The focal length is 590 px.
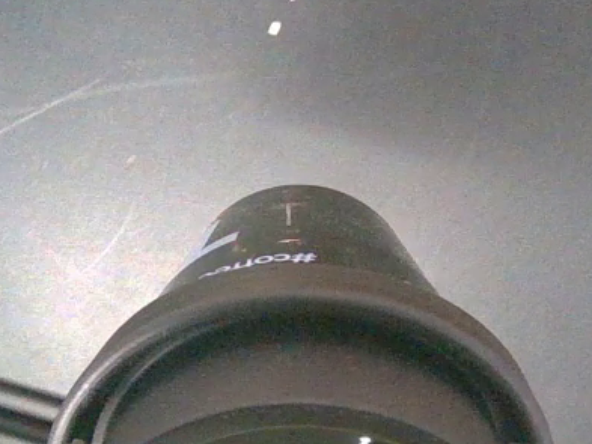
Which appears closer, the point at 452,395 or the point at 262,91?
the point at 452,395

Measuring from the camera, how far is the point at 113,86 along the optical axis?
1.013ft

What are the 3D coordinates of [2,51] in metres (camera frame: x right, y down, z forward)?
(-0.155, -0.089, 0.313)

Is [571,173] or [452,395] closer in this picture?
[452,395]

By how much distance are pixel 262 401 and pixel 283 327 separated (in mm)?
13

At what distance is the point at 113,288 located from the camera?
32.8cm

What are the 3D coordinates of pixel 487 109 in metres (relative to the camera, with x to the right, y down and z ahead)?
(0.092, -0.054, 0.291)

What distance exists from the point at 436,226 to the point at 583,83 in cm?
9.4

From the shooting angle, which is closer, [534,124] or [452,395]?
[452,395]

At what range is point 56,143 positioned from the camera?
1.042 ft

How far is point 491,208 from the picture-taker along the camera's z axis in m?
0.298

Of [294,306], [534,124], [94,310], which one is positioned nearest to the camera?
[294,306]

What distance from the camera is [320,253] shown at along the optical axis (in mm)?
105

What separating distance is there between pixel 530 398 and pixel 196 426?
0.174 ft

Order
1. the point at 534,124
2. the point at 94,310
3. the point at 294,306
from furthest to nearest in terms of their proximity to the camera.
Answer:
the point at 94,310 → the point at 534,124 → the point at 294,306

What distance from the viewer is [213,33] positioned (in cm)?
29.9

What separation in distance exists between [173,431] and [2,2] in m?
0.301

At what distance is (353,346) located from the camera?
8.6cm

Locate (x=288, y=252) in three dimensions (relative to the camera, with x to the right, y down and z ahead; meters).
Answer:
(-0.001, 0.005, 0.104)

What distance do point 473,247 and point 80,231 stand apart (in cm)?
21.1

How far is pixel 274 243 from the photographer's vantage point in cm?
11.0

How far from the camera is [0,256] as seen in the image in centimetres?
33.2

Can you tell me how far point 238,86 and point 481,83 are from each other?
11.8 centimetres
